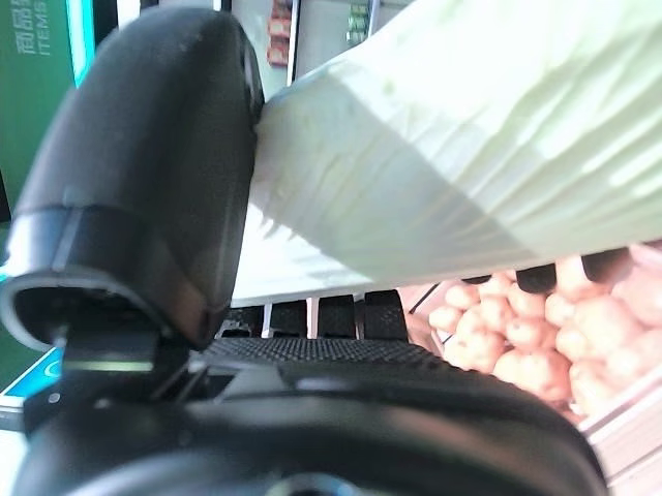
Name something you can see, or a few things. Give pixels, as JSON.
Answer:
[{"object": "cabbage", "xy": [435, 155]}]

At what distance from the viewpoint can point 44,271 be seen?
0.045m

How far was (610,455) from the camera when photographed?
1.014 ft
